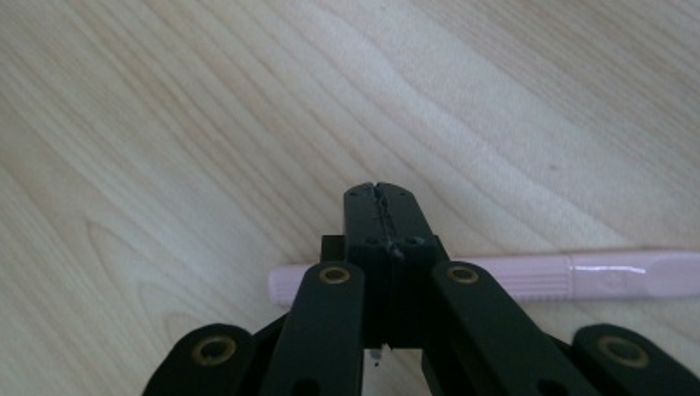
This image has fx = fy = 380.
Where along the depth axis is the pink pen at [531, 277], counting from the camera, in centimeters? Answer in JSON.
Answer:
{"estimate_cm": 11}
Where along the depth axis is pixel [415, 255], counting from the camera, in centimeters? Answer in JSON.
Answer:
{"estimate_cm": 7}
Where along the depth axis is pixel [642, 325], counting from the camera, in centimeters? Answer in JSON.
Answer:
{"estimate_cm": 10}
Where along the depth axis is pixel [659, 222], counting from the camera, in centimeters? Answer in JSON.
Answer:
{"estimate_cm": 10}
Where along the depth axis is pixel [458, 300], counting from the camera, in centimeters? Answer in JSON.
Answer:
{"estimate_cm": 6}
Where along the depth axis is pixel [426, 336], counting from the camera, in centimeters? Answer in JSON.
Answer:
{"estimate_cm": 7}
